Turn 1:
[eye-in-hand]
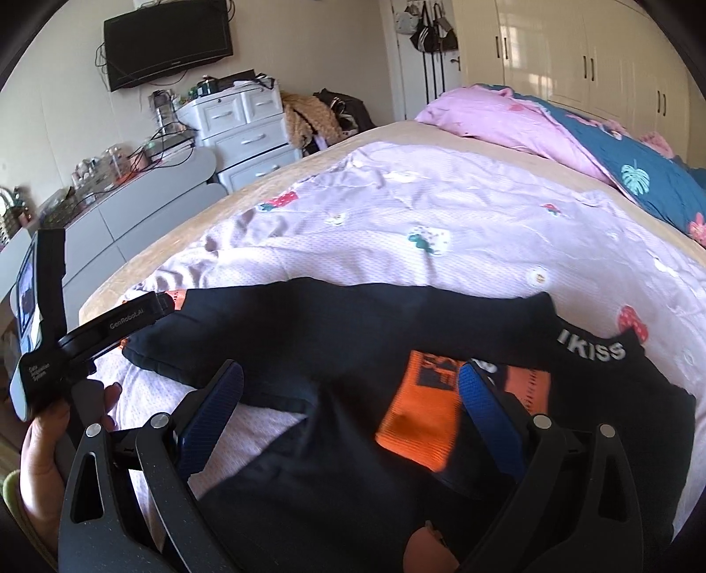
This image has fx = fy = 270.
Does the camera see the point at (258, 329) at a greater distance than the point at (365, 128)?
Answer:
No
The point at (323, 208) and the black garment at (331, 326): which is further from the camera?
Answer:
The point at (323, 208)
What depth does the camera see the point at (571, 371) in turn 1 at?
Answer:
0.173 meters
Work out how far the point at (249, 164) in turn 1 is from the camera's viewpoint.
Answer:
1.253 meters
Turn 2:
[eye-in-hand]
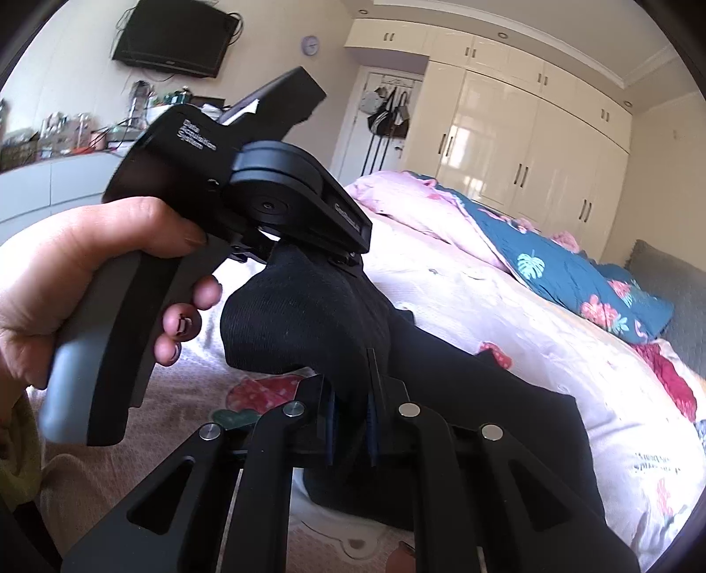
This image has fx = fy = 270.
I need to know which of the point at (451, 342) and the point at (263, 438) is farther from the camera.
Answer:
The point at (451, 342)
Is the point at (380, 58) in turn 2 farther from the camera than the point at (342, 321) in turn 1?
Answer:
Yes
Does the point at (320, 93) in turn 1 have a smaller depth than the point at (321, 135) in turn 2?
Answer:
Yes
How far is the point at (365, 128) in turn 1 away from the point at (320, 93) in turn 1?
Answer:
0.470 meters
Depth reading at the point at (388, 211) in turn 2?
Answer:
1.184 meters
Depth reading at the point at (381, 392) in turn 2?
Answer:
0.085 meters
